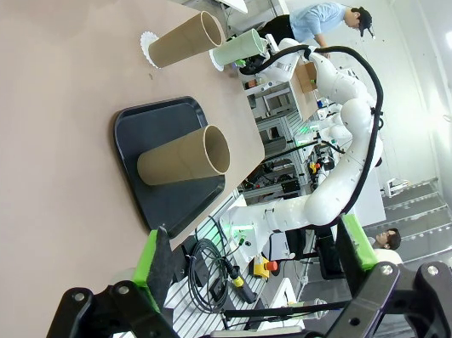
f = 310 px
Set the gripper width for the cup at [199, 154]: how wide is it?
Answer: Roughly 2.8 inches.
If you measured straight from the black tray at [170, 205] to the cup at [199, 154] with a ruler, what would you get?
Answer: Close to 7.3 inches.
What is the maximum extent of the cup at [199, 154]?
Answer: Estimated 6.8 inches.
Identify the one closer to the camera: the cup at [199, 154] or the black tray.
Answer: That's the cup.
